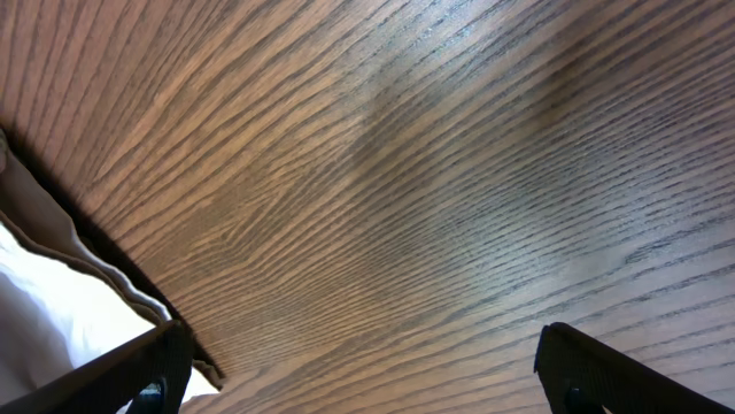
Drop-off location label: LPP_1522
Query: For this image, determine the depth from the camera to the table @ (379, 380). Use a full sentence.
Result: The distance between the lens and the table @ (379, 380) is 221 millimetres.
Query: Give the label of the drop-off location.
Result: LPP_1522
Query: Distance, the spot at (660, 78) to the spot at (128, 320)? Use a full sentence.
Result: Taking depth into account, the spot at (660, 78) and the spot at (128, 320) are 324 millimetres apart.
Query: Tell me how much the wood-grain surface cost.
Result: I can't tell its cost from a photo.
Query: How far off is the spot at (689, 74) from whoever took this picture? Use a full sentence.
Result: The range from the camera to the spot at (689, 74) is 110 millimetres.
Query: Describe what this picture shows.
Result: A brown wood-grain surface fills most of the view, with a white, cloth-like item with a brownish edge at the lower left and two black gripper fingers at the bottom.
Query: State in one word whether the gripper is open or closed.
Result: Open
